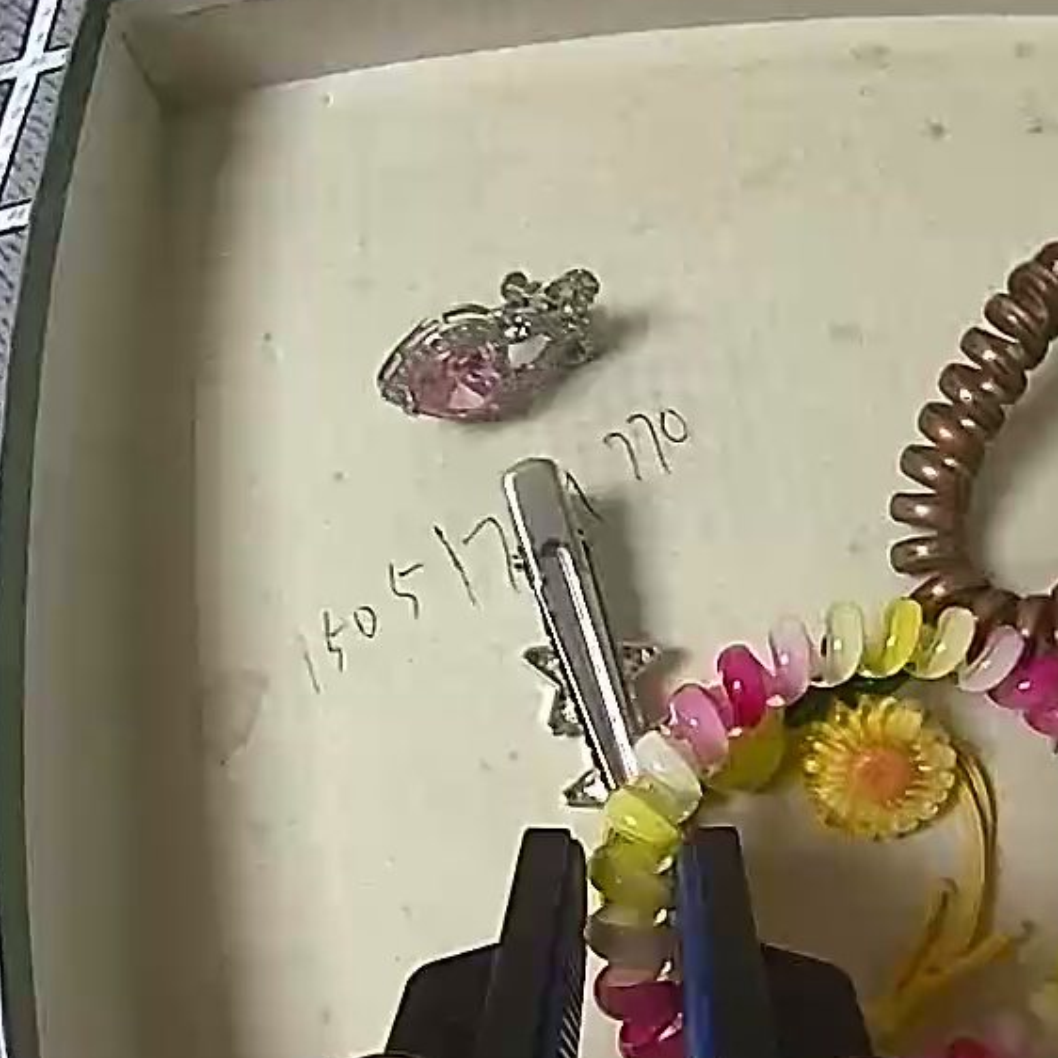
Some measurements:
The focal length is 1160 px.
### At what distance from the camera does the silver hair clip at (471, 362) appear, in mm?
approximately 156 mm

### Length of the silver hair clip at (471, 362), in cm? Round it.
approximately 3 cm

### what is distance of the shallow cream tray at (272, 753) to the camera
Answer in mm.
approximately 152 mm

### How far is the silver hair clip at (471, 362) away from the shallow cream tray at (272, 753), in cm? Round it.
approximately 6 cm

